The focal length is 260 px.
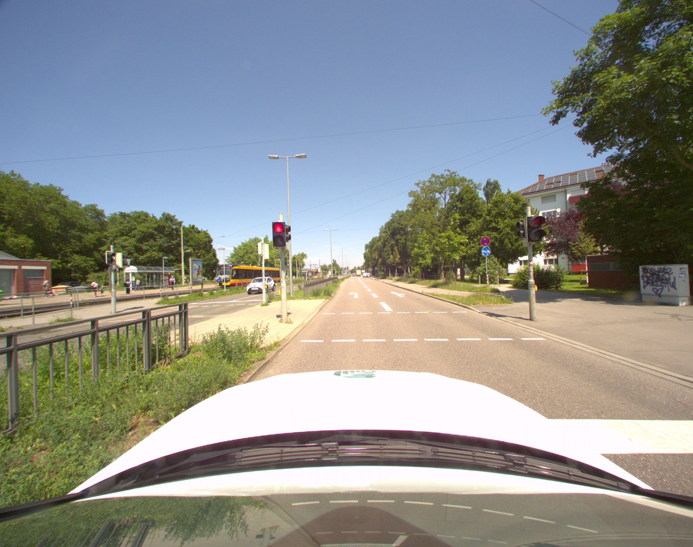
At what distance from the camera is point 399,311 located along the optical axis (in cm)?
1000

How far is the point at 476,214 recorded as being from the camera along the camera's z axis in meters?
36.0

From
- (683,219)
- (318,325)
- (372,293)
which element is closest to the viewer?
(318,325)

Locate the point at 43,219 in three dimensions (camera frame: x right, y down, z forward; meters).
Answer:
(-55.86, -9.32, 47.03)

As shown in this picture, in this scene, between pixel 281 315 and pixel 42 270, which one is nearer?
pixel 281 315

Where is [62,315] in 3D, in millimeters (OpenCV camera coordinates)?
(-13035, 1934, 11691)

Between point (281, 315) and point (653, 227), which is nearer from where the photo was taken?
point (281, 315)

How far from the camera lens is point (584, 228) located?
45.5 feet

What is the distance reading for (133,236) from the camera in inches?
2056

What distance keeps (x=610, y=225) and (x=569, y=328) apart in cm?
842

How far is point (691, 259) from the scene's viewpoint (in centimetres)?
954

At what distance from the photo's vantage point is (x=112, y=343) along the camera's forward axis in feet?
12.1

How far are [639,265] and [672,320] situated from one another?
7.15m

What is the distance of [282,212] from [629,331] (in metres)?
9.21

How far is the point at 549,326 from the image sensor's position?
674cm

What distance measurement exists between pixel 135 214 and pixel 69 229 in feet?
63.3

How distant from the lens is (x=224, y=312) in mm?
11465

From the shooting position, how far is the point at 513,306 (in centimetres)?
1007

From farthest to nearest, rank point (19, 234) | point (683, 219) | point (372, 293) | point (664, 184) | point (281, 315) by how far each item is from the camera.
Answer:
point (19, 234) > point (372, 293) > point (664, 184) > point (683, 219) > point (281, 315)

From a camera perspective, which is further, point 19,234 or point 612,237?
point 19,234

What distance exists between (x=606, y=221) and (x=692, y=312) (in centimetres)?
565

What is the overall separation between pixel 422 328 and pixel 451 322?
1.30 metres

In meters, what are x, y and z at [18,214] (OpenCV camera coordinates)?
(-55.04, -9.37, 42.86)
